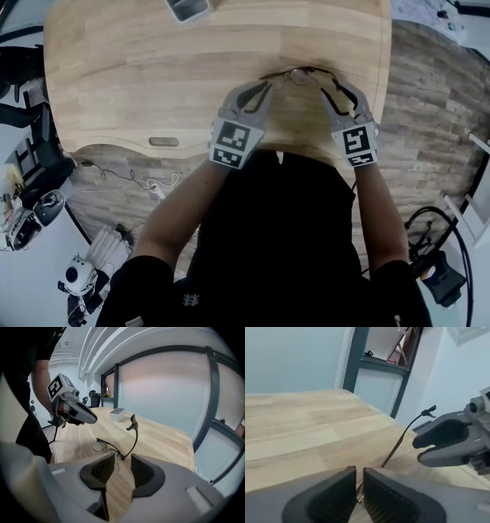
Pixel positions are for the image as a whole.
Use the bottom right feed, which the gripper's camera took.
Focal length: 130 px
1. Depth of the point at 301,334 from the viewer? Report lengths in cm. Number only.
64.9
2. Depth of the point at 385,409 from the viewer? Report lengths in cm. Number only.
177.9
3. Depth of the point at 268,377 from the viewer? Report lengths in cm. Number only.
66.4
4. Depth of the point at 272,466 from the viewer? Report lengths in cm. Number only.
18.9
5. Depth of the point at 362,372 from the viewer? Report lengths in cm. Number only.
114.7
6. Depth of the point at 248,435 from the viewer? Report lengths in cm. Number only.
21.9
